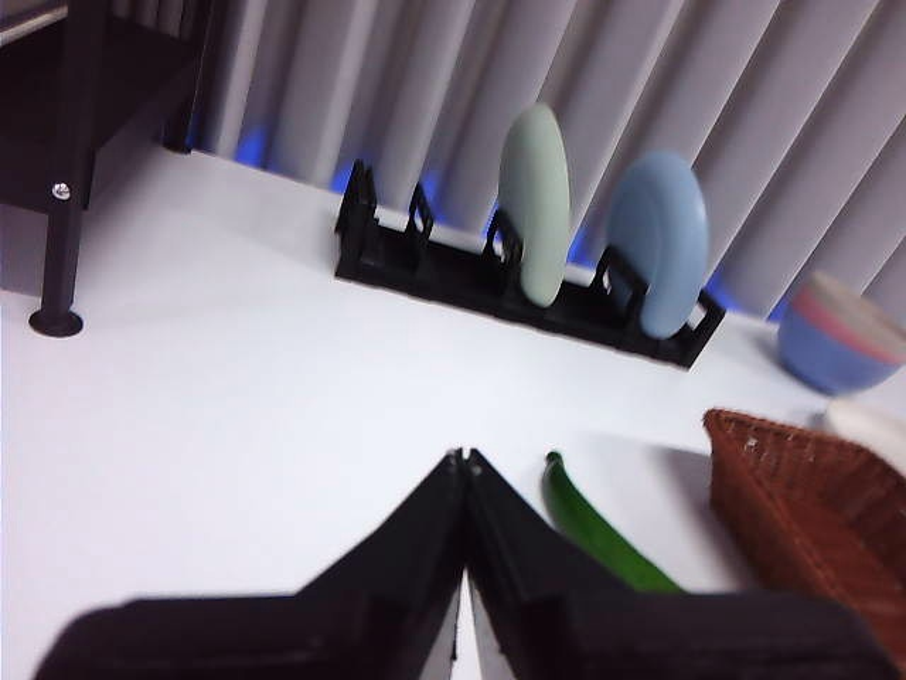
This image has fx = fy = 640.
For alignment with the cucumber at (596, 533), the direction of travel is right.
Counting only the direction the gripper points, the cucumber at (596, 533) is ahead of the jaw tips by 7.9 in.
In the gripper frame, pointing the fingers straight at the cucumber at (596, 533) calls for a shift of 3.1 in right and 6.5 in down.
